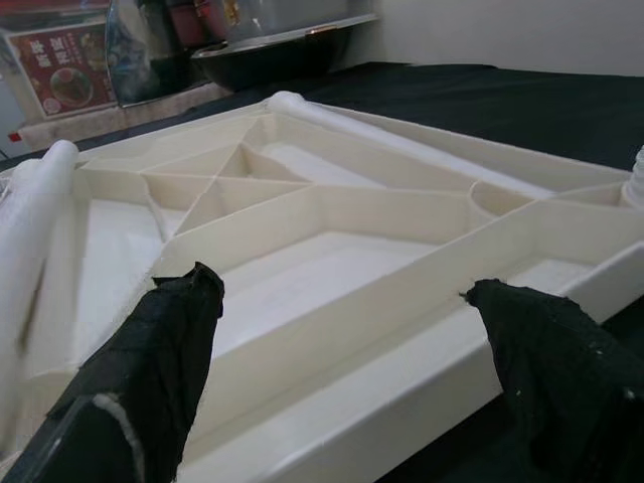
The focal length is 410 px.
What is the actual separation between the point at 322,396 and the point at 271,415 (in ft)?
0.058

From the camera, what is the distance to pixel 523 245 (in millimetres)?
174

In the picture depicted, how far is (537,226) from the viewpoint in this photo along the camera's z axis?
0.575ft

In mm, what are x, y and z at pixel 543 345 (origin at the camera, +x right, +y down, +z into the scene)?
(40, 19, 75)

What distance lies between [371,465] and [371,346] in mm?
49

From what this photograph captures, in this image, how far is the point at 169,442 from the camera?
0.070 meters

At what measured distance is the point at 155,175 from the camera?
0.992 feet

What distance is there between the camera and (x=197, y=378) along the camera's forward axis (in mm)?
82

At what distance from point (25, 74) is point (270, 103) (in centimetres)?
79.6

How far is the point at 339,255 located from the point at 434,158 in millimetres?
92

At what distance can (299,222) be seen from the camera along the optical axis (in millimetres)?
234

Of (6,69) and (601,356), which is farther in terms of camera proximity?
(6,69)

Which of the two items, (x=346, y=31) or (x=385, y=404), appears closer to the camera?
(x=385, y=404)

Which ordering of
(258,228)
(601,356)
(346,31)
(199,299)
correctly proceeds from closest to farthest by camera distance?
1. (601,356)
2. (199,299)
3. (258,228)
4. (346,31)

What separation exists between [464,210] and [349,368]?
3.93 inches

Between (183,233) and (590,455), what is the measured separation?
0.190m

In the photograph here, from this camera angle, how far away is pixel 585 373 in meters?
0.065

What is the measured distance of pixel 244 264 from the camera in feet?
0.736

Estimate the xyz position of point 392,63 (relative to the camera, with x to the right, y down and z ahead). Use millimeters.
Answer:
(139, -376, 846)

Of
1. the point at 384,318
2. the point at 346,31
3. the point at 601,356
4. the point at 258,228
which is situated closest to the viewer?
the point at 601,356

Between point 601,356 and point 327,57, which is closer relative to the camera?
point 601,356

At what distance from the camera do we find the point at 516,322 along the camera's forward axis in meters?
0.083

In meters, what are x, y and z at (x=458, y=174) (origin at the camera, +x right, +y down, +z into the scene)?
(0.076, -0.040, 0.233)
